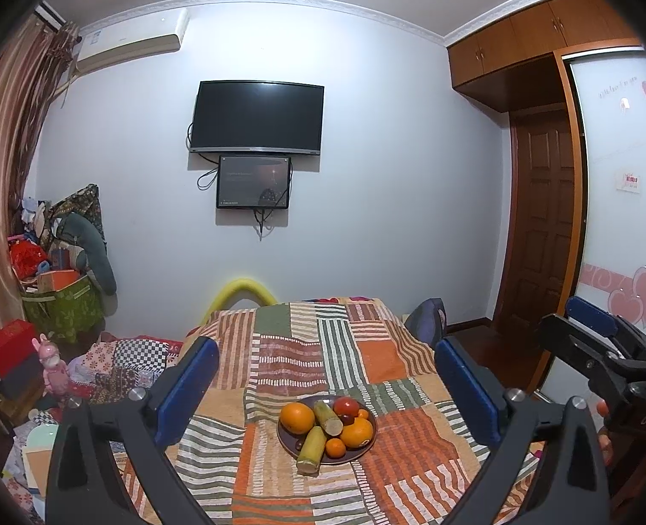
Operator: Which one's nearer, the surface at (x=155, y=159) or the surface at (x=459, y=318)? Format: JSON
Robot: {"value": "surface at (x=155, y=159)"}
Operator: Depth of the surface at (x=388, y=173) from the viewer in m? Format: JSON
Robot: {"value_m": 1.56}
Operator: Distance from camera: which is greater, the surface at (x=459, y=251) or the surface at (x=123, y=162)? Format: JSON
Robot: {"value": "surface at (x=459, y=251)"}
Operator: Looking at this photo, is the surface at (x=464, y=314) farther from the camera than the surface at (x=170, y=226)? Format: JSON
Robot: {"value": true}
Operator: How far off is the surface at (x=459, y=251) from the surface at (x=155, y=159) in m? Format: JSON
Robot: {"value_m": 2.18}
Operator: Give the 3D distance separating the surface at (x=123, y=162) and the surface at (x=459, y=318). Answer in m. Format: JSON
Robot: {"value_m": 2.75}
Operator: How much is the distance from the surface at (x=464, y=314) to the surface at (x=388, y=173) in m? Format: JSON
Robot: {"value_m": 1.39}
